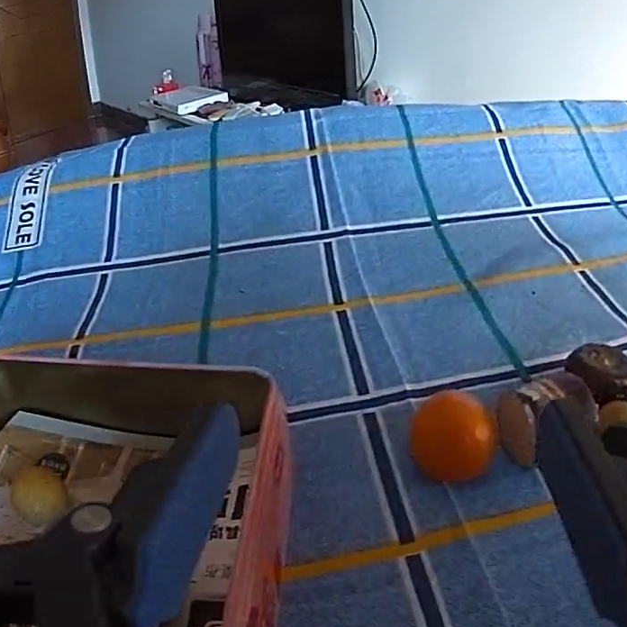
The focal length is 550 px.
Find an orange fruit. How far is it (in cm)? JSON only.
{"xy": [453, 432], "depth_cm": 19.6}
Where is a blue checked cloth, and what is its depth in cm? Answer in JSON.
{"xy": [378, 258], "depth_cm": 35.6}
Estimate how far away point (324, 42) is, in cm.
158.8
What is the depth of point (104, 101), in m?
3.785
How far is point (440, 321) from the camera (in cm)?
29.7
